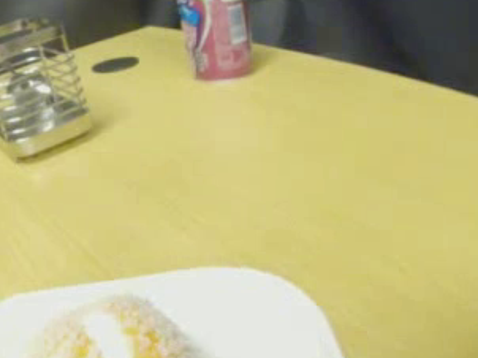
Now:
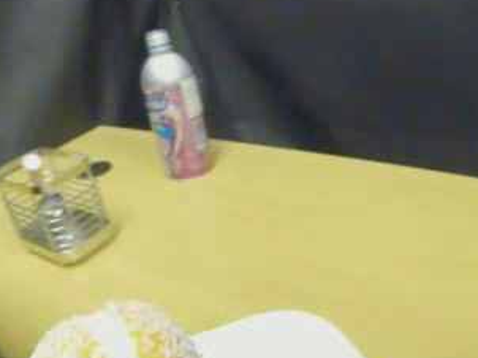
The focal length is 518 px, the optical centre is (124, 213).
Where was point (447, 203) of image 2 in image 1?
out of view
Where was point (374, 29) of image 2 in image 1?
out of view
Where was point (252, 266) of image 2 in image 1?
[240, 194]
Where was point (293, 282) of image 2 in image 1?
[288, 225]
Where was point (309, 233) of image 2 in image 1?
[342, 163]
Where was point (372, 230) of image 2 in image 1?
[436, 172]
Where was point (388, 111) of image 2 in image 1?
out of view
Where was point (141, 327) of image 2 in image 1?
moved
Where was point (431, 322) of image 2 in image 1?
out of view
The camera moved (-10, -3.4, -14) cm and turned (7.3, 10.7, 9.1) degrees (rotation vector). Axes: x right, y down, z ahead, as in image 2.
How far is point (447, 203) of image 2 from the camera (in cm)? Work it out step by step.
Same point in image 1: out of view, so can't triangulate
Depth by eye: about 42.9 cm
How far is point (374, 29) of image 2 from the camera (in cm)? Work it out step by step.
Same point in image 1: out of view, so can't triangulate
Depth by eye: about 77.1 cm
